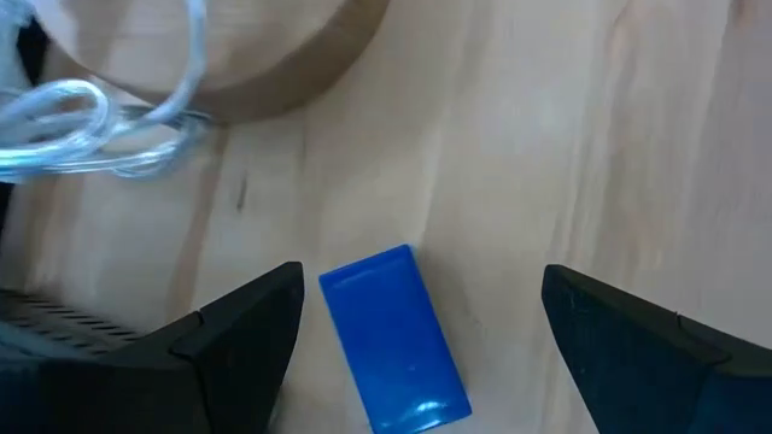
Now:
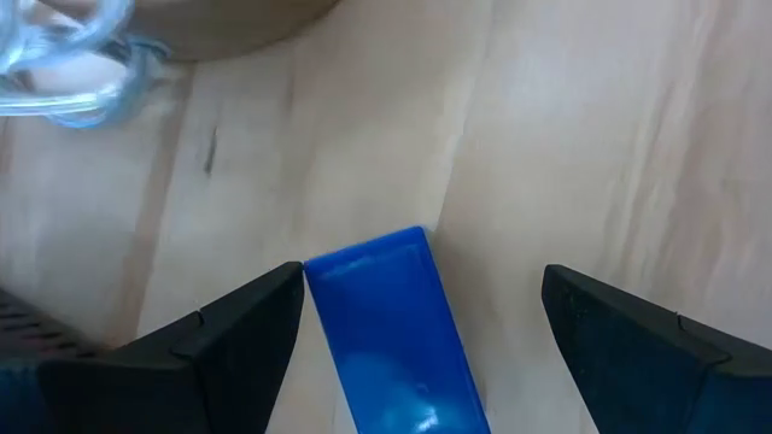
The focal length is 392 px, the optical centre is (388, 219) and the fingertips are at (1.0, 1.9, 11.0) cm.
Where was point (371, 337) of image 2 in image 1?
[373, 335]
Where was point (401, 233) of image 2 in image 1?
[392, 250]
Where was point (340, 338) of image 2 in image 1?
[349, 336]
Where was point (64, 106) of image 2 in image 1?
[126, 162]
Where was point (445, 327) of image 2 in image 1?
[431, 326]
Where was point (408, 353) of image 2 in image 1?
[403, 347]
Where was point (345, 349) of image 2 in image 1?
[353, 344]
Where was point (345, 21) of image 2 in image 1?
[345, 93]
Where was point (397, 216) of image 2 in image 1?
[389, 238]
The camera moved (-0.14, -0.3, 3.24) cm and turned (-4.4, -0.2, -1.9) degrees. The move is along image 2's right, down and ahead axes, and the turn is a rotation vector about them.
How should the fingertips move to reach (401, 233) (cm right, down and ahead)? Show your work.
Match in image 1: (392, 250)
Lens distortion: small
Without the rotation = (392, 250) rotated by (4.4, 0.2, 1.9) degrees = (393, 220)
Parallax in y = 220 - 233 = -13 px
Pixels from centre = 220 - 219 = 1 px
Depth = (focal length * move down - pixels from centre * move ahead) / parallax = (392 * (-0.3) - 1 * 3.24) / (-13) = (-117.6 - 3.24) / (-13) = -120.84 / (-13) = 9.3 cm
Right of the camera = (x - centre x) * depth / focal length = (401 - 388) * 9.3 / 392 = 0.3 cm
Down from the camera = (y - centre y) * depth / focal length = (233 - 219) * 9.3 / 392 = 0.3 cm
From the fingertips = (right, down, depth) - fingertips = (0.3, 0.3, 9.3) - (1.0, 1.9, 11.0) = (-0.7, -1.6, -1.7) cm
Would closing now pinch that exact spot? no
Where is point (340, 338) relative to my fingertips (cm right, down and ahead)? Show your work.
Match in image 1: (349, 336)
Lens distortion: small
Without the rotation = (349, 336) rotated by (4.4, 0.2, 1.9) degrees = (348, 303)
Parallax in y = 303 - 338 = -35 px
Pixels from centre = 303 - 219 = 84 px
Depth = (focal length * move down - pixels from centre * move ahead) / parallax = (392 * (-0.3) - 84 * 3.24) / (-35) = (-117.6 - 272.16) / (-35) = -389.76 / (-35) = 11.1 cm
Right of the camera = (x - centre x) * depth / focal length = (340 - 388) * 11.1 / 392 = -1.4 cm
Down from the camera = (y - centre y) * depth / focal length = (338 - 219) * 11.1 / 392 = 3.4 cm
From the fingertips = (right, down, depth) - fingertips = (-1.4, 3.4, 11.1) - (1.0, 1.9, 11.0) = (-2.4, 1.5, 0.1) cm
Would closing now pinch that exact spot? maybe
